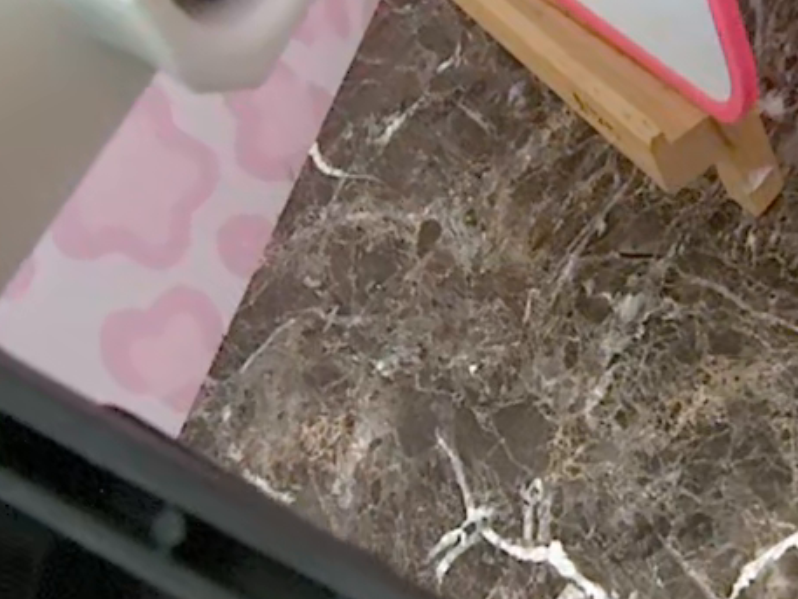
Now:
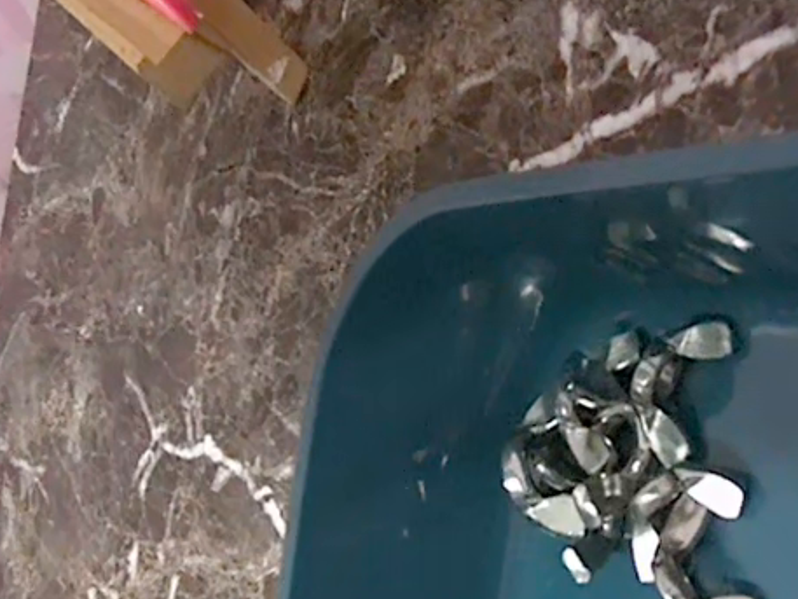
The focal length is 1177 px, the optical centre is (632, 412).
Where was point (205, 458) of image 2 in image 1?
[547, 567]
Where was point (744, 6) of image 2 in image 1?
out of view
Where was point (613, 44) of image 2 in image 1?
out of view
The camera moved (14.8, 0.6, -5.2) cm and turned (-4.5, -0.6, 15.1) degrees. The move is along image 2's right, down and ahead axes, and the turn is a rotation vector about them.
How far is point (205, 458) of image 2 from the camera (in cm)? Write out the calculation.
Same point in image 1: (547, 567)
Lens distortion: small, but non-square pixels can throw off triangulation
Estimated depth ≈ 44.9 cm
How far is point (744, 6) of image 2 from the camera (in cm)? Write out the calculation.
Same point in image 1: out of view, so can't triangulate
Estimated depth ≈ 28.5 cm
